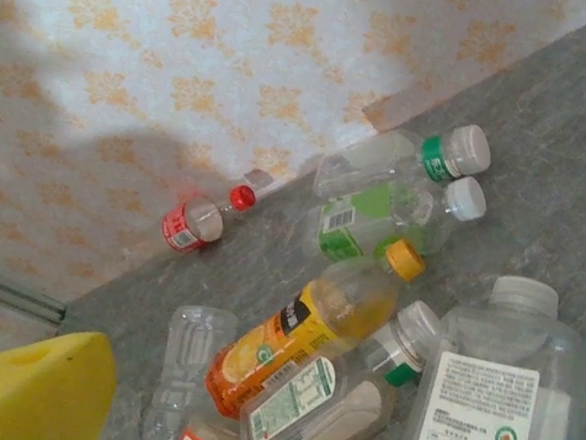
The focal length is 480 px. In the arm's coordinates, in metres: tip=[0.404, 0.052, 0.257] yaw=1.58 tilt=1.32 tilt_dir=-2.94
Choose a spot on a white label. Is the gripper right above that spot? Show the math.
White label: pixel (496, 401)
Spot straight below the gripper: below the picture
Offset right in the picture ≈ -0.043 m
Offset up in the picture ≈ 0.057 m
Picture right, in the arm's axes = (cos(yaw), sin(yaw)) = (cos(1.58), sin(1.58)) = (-0.009, 1.000)
Picture up, in the arm's axes = (-sin(yaw), cos(yaw)) = (-1.000, -0.009)
Move = offset right × picture right + offset up × picture up = -0.043 × (-0.009, 1.000) + 0.057 × (-1.000, -0.009) = (-0.057, -0.044) m
Target = tip + move = (0.404, 0.052) + (-0.057, -0.044) = (0.347, 0.008) m
Length of the move = √((-0.057)² + (-0.044)²) = 0.072 m
Lined up (within 0.02 m)? 0.072 ≥ 0.02, so no
